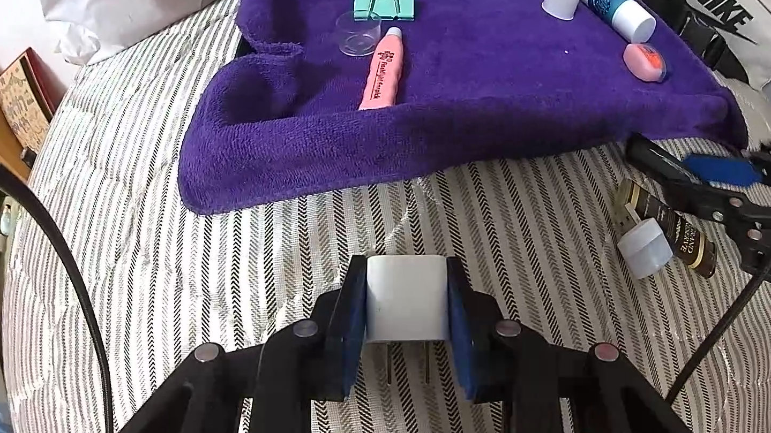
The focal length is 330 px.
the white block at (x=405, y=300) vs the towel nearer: the white block
